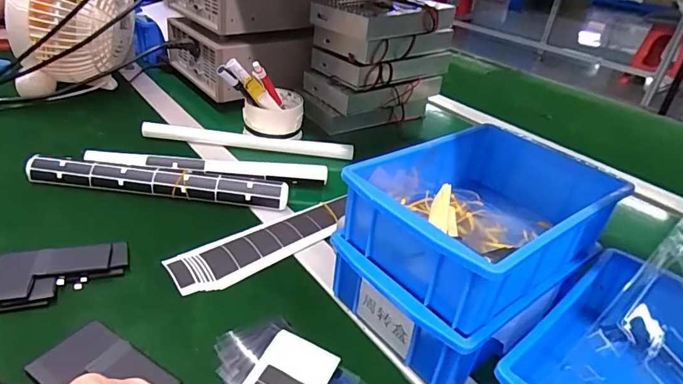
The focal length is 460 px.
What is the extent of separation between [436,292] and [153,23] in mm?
780

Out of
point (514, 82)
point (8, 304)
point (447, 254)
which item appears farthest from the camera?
point (514, 82)

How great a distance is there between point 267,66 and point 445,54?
28.9 cm

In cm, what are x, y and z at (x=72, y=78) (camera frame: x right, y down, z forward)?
(-42.6, -17.9, 66.6)

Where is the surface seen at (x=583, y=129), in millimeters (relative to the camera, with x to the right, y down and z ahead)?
(422, -113, 856)

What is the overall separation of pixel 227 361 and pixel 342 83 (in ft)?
1.511

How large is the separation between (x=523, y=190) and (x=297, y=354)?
261mm

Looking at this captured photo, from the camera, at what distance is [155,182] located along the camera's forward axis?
488mm

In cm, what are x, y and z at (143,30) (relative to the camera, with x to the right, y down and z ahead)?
(-38.8, -31.9, 83.8)

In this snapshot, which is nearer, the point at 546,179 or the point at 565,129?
the point at 546,179

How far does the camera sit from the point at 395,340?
364 millimetres

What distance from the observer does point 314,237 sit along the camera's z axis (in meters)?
0.473

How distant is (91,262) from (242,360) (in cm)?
16.3

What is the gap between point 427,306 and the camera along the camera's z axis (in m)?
0.327

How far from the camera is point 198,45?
70.3 cm

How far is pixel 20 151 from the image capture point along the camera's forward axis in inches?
21.17

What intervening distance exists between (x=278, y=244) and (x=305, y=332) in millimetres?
101

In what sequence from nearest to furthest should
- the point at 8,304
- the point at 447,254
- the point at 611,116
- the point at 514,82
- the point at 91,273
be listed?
the point at 447,254, the point at 8,304, the point at 91,273, the point at 611,116, the point at 514,82

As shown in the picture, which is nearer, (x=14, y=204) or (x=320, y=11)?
(x=14, y=204)

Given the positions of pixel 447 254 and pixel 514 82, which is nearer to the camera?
pixel 447 254

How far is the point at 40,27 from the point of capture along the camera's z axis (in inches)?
23.29

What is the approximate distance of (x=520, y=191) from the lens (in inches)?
18.04

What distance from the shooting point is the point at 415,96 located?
0.756 metres
